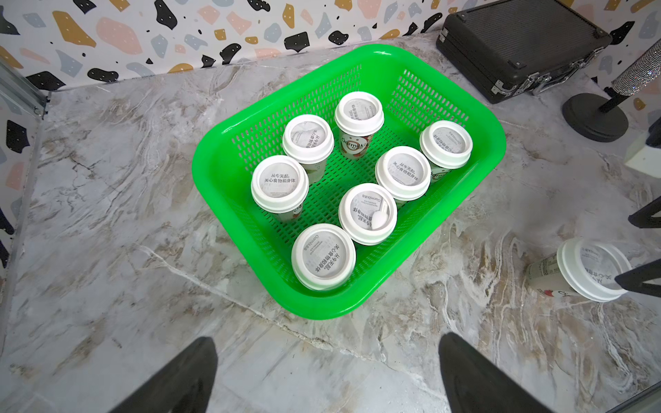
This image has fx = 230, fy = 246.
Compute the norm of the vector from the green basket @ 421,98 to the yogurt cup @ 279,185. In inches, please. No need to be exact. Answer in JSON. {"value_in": 11}
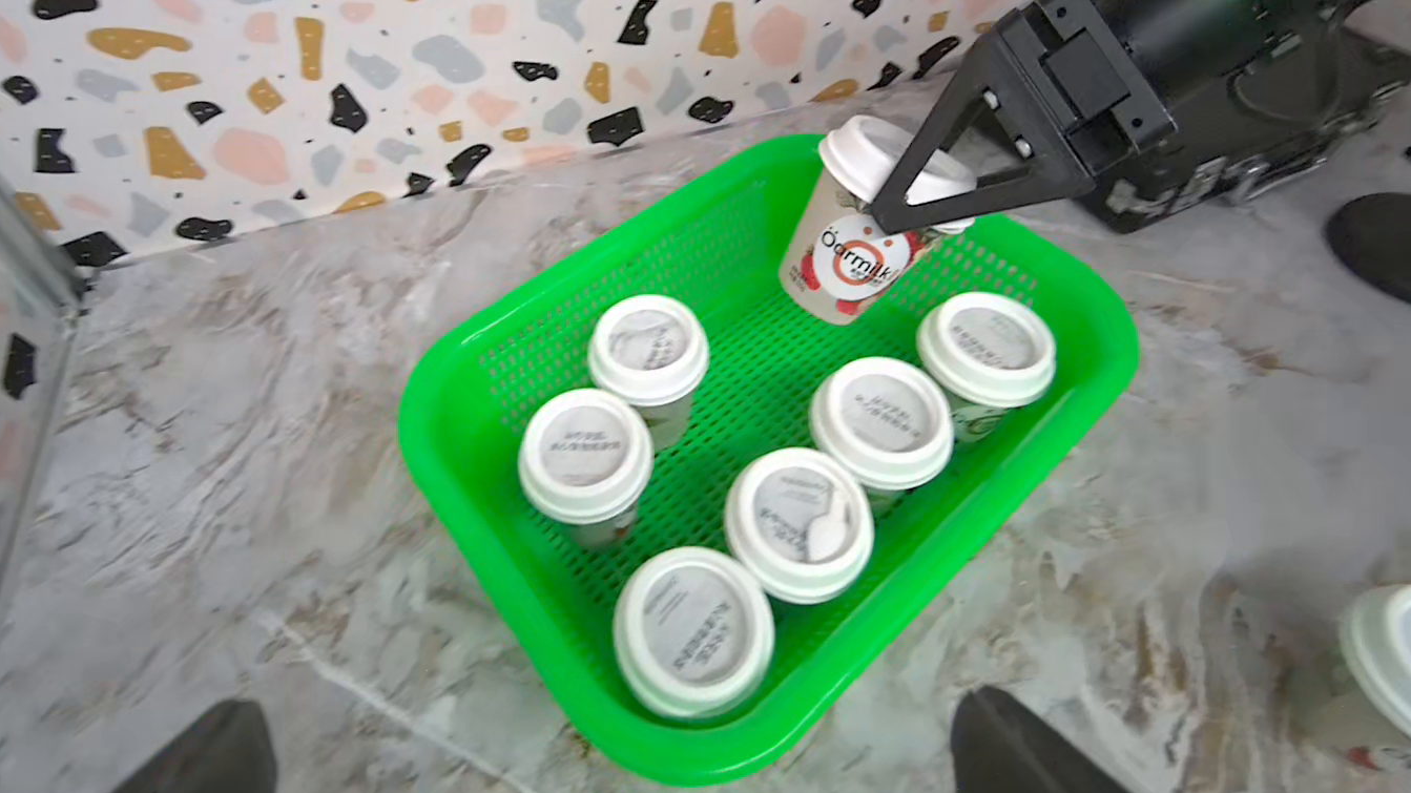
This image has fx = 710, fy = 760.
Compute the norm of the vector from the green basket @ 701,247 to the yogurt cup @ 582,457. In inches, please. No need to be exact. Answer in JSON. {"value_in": 7}
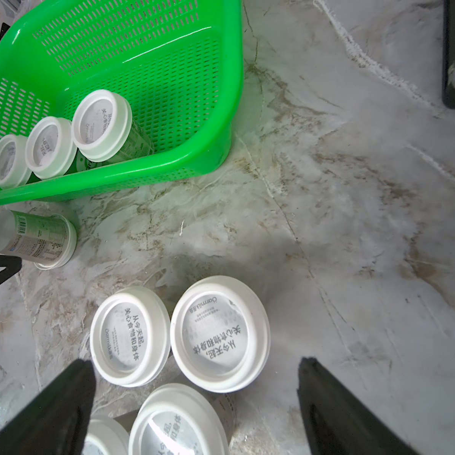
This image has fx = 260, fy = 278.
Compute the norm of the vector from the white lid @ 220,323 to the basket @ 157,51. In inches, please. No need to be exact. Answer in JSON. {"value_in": 14}
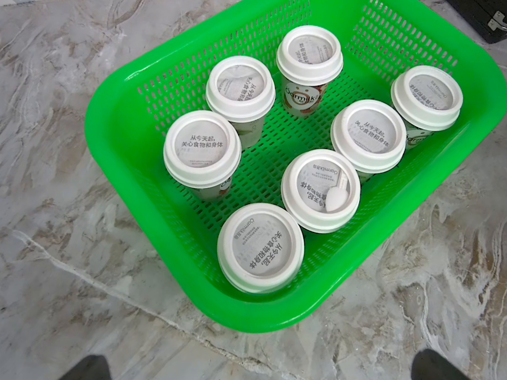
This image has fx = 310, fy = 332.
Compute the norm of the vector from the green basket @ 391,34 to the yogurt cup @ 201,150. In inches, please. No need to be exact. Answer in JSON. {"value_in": 11}
